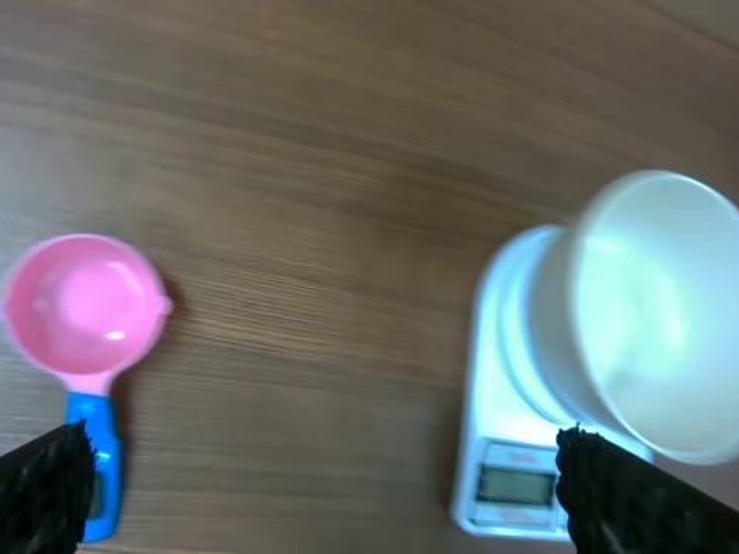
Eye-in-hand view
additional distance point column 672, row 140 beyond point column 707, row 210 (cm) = 14.1
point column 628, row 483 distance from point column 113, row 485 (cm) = 25.7
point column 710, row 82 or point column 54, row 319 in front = point column 54, row 319
